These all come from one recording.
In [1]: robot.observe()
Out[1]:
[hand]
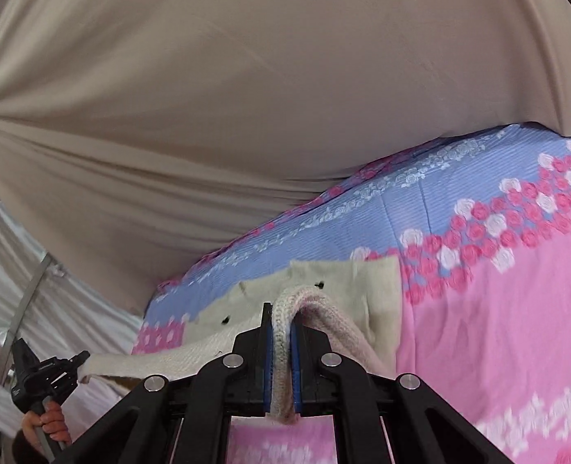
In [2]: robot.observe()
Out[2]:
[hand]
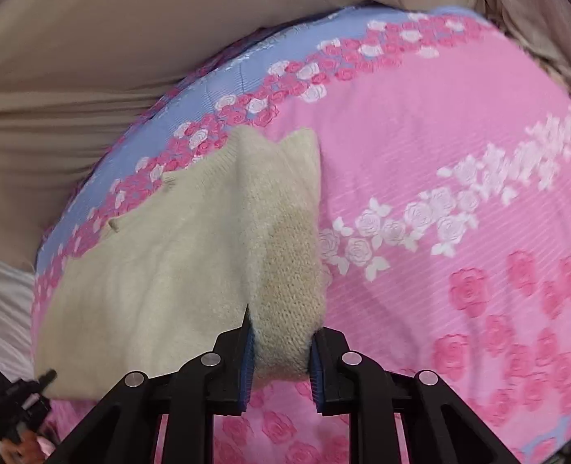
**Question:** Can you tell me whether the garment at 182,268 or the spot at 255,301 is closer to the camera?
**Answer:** The spot at 255,301, it seems.

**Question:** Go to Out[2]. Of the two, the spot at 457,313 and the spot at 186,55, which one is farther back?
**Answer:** The spot at 186,55 is further away.

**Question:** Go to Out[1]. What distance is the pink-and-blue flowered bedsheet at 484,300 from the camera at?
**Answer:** The camera is 0.230 m from the pink-and-blue flowered bedsheet at 484,300.

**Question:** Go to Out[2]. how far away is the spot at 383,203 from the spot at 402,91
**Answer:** approx 0.159 m

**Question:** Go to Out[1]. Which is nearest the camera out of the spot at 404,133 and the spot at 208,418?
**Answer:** The spot at 208,418 is closest.

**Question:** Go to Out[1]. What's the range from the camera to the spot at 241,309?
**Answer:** 0.486 m.

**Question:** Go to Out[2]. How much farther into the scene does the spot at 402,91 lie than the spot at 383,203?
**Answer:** It's 0.039 m farther away.

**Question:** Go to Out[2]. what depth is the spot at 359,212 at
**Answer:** That's 0.212 m.

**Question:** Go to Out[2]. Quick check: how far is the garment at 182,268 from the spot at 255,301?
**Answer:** They're about 0.159 m apart.

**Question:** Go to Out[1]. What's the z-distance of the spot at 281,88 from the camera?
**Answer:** About 0.324 m.

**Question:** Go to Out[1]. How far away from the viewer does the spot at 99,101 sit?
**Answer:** Roughly 0.297 m from the viewpoint.

